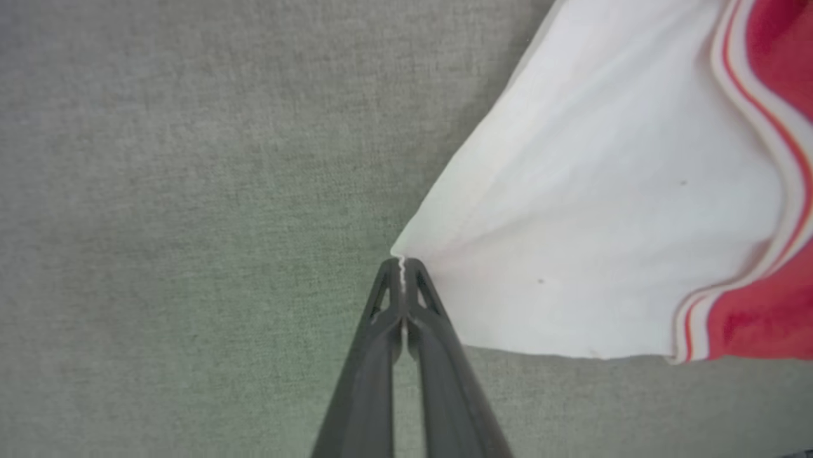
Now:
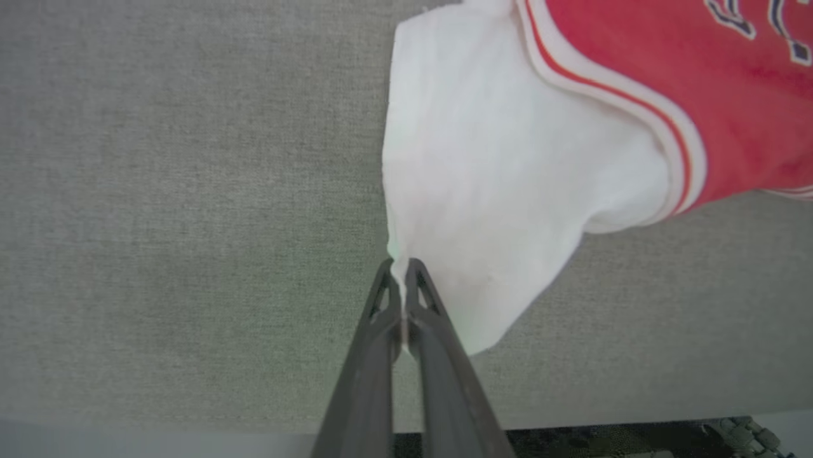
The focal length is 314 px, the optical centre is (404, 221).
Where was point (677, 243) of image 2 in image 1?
[683, 381]
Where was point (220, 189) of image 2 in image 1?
[204, 423]
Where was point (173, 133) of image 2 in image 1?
[140, 379]
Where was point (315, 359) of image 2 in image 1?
out of view
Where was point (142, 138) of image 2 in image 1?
[110, 385]
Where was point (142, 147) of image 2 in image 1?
[113, 393]
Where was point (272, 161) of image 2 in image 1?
[250, 393]
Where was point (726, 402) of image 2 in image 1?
out of view
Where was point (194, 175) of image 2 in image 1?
[175, 414]
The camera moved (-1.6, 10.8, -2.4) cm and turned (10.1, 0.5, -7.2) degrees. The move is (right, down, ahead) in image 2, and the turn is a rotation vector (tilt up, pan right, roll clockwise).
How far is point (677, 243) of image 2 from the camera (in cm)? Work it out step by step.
Match in image 1: (683, 381)
Lens distortion: too large to triangulate
Estimated depth ~ 15.5 cm
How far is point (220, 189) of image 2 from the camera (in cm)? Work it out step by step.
Match in image 1: (204, 423)
Lens distortion: small
Corrected for the turn = (204, 423) rotated by (-10.1, -0.5, 7.2) degrees = (141, 481)
Disparity in y = 481 - 189 = 292 px
Pixels from centre = 481 - 221 = 260 px
Depth = (focal length * move down - pixels from centre * move ahead) / disparity = (314 * 10.8 - 260 * (-2.4)) / 292 = (3391.2 - (-624)) / 292 = 4015.2 / 292 = 13.8 cm
